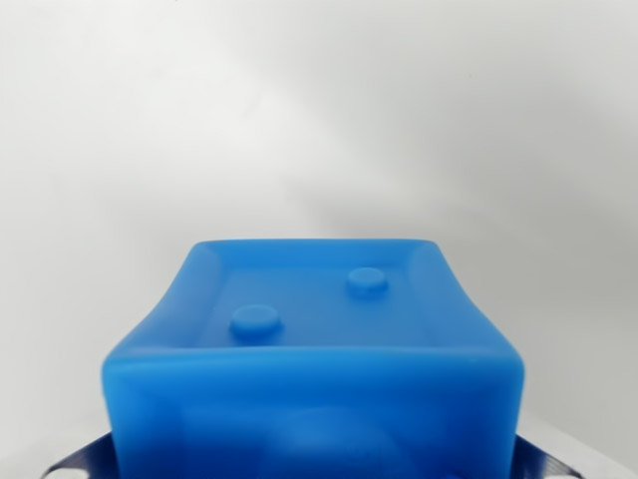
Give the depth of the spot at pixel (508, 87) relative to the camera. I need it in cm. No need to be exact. 17
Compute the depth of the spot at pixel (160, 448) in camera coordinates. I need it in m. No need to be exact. 0.07
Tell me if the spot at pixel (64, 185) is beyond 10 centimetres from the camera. Yes.
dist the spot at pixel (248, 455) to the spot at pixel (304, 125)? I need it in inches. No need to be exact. 5
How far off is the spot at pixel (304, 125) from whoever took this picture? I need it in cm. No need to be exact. 18
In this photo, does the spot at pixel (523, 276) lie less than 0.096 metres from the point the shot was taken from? No.
